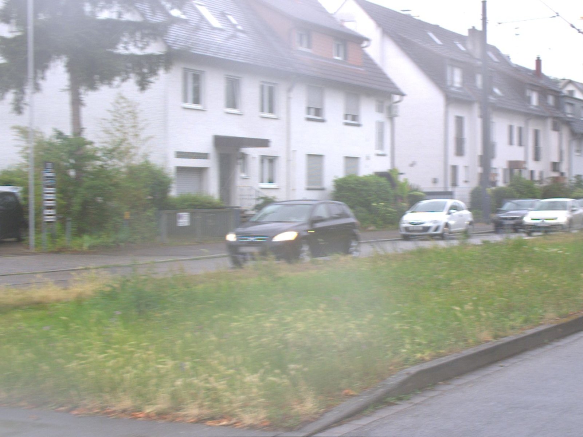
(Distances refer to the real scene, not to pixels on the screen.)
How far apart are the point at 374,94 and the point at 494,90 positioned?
28.2 ft

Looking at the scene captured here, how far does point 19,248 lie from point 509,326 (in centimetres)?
2414

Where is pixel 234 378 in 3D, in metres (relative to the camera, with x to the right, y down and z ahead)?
(-0.38, 1.07, 8.46)

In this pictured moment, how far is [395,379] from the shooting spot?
906 cm

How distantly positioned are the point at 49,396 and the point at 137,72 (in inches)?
1133

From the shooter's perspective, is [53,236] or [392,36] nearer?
[53,236]

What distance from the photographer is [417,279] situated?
16839 millimetres

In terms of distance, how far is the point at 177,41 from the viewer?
4244cm

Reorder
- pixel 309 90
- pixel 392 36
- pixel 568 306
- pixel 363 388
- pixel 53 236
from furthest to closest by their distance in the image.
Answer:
pixel 392 36, pixel 309 90, pixel 53 236, pixel 568 306, pixel 363 388

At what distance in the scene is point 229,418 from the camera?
7.89 metres

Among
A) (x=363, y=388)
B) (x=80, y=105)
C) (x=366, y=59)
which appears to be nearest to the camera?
(x=363, y=388)

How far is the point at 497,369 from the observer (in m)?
10.6

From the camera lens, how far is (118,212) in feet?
116

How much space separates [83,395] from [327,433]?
1.82 m

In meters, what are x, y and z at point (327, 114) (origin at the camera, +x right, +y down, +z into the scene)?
(1.54, -4.42, 53.42)

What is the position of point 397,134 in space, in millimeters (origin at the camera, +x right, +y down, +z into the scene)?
(5128, -4012, 60200)

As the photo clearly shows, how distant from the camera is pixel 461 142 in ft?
225

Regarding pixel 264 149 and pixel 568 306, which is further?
pixel 264 149

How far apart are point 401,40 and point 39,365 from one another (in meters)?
61.2

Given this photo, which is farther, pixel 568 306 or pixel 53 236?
pixel 53 236

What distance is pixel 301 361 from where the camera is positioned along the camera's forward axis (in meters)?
9.01

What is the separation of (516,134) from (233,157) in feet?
114

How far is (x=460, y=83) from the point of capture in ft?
226
